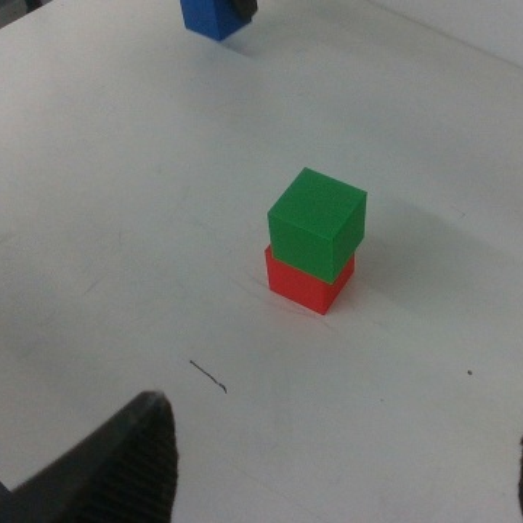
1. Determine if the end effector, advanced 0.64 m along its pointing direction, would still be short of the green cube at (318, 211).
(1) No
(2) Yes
(1)
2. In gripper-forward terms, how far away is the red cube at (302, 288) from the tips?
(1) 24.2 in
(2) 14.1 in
(2)
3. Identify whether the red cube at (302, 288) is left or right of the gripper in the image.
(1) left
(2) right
(1)
